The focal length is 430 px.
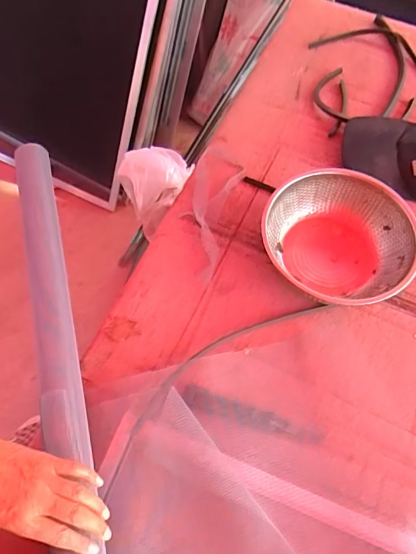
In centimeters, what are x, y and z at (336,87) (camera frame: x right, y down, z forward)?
(29.8, -44.0, 100.2)

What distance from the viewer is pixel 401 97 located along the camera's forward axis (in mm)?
993

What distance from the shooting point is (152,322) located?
691 mm

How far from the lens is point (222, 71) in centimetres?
170.6

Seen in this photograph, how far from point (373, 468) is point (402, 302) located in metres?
0.28

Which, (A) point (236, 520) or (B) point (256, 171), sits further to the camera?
(B) point (256, 171)

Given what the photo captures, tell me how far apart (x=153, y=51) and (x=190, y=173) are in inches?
35.91

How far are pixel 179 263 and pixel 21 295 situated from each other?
0.89 meters

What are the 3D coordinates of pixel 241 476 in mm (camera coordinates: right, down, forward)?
(44, 272, 582)

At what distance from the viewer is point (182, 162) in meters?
0.85

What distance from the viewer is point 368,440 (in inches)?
24.84

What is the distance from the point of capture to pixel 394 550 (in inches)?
21.76

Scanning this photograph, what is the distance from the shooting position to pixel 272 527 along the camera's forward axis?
0.56 meters

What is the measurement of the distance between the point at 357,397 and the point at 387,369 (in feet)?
0.24

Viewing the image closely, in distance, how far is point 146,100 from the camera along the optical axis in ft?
5.27

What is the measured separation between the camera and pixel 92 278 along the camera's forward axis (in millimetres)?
1447

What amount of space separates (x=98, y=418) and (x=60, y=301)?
183 millimetres

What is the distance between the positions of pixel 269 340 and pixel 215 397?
13.2 centimetres

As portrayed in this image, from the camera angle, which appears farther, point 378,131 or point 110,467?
point 378,131

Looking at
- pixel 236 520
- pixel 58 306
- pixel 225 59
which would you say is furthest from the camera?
pixel 225 59

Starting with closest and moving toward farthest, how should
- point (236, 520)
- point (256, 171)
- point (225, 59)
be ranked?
point (236, 520)
point (256, 171)
point (225, 59)

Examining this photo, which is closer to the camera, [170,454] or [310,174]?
[170,454]

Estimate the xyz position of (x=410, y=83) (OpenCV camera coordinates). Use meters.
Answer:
(0.468, -0.449, 1.006)
